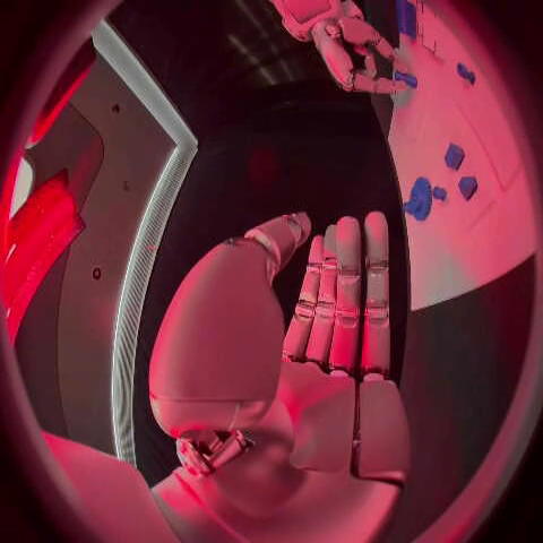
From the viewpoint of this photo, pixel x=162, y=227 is 130.5 centimetres away.
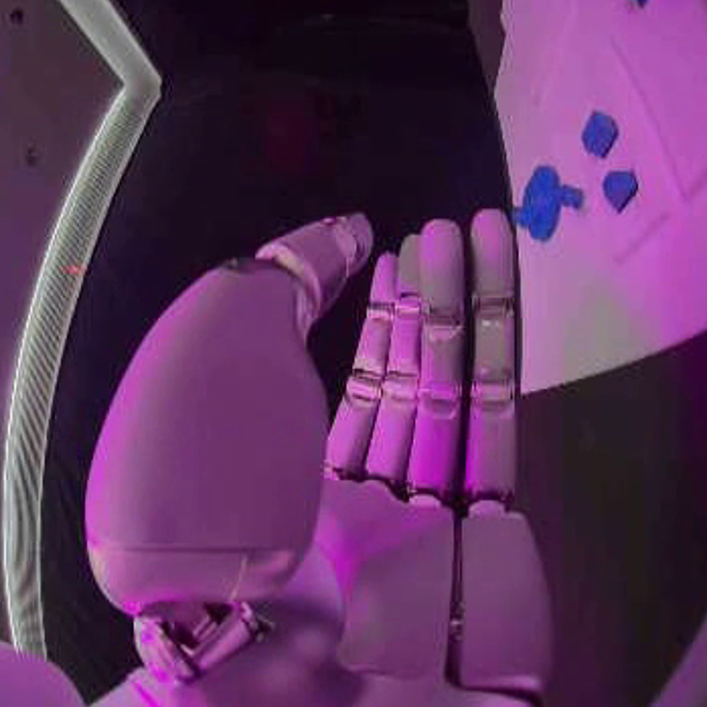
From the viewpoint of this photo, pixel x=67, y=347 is 91.0 centimetres away.
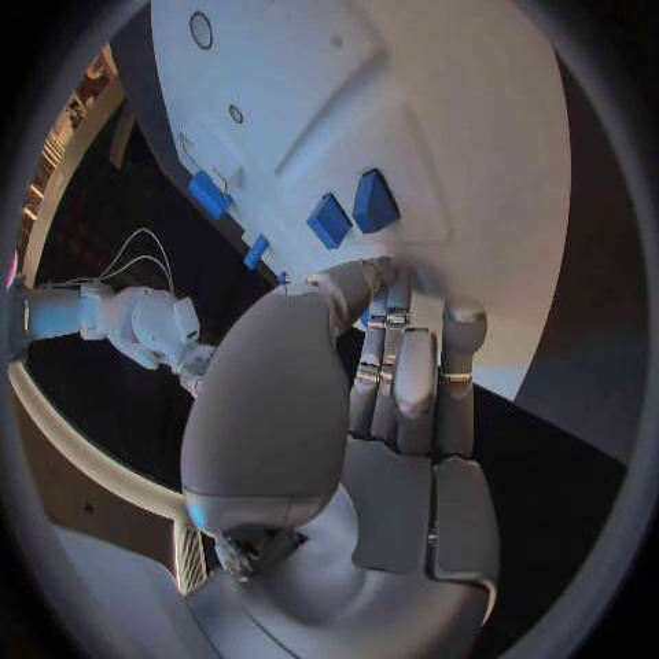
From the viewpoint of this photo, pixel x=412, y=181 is 6.1 centimetres away.
